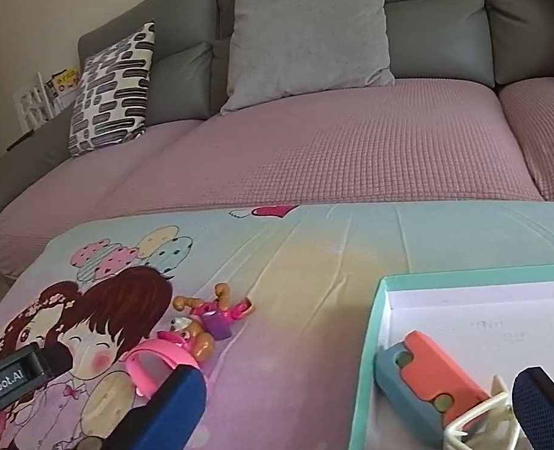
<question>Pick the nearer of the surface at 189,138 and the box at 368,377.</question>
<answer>the box at 368,377</answer>
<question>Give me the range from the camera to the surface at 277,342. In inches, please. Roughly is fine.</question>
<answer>10 in</answer>
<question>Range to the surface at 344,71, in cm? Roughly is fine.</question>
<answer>73 cm</answer>
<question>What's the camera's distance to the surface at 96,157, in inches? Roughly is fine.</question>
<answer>40 in</answer>
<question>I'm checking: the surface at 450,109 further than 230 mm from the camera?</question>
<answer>yes</answer>
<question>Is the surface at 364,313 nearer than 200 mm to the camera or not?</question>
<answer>no</answer>
